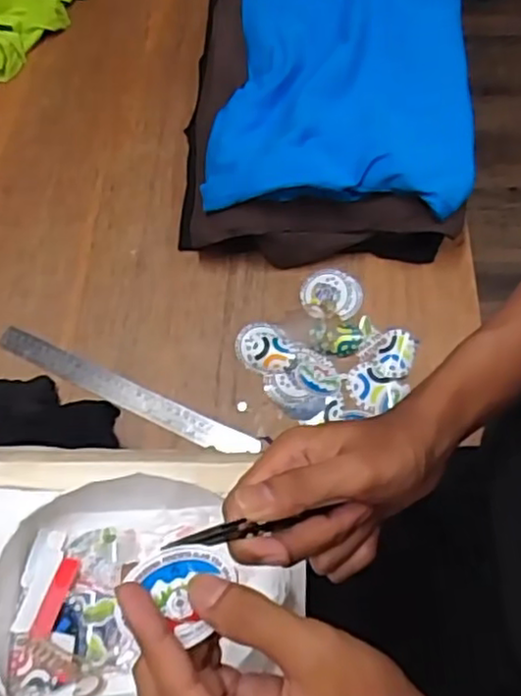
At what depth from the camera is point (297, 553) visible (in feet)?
1.190

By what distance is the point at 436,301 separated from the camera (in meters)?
0.789

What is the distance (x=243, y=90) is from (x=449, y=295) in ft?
1.213

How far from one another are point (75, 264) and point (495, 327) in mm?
553

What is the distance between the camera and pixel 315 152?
73.5 cm

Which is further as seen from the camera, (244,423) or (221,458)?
(244,423)

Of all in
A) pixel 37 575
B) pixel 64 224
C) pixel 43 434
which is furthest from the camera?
pixel 64 224

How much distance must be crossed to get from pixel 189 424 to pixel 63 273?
24.3 cm

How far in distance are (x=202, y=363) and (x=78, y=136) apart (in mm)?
368

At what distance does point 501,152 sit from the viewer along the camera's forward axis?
1776 millimetres

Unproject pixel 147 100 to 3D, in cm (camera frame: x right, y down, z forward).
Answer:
(-15.7, -34.7, 89.1)

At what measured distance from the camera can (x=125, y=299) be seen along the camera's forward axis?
80.1 cm

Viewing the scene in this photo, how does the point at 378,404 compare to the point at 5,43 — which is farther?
the point at 5,43

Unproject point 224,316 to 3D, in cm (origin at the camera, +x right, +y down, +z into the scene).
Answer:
(-4.1, -4.2, 79.1)

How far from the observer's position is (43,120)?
2.933 ft

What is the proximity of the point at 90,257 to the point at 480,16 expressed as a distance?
1.779 metres

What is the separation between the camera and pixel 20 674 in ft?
1.691

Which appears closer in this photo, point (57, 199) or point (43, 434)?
point (43, 434)

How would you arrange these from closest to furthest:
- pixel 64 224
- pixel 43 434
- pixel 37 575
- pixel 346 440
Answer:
pixel 346 440
pixel 37 575
pixel 43 434
pixel 64 224

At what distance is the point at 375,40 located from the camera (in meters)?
0.886

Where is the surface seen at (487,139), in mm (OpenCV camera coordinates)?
(658, -604, 1787)

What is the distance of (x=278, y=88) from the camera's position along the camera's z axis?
81.0cm

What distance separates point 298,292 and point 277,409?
0.143 m
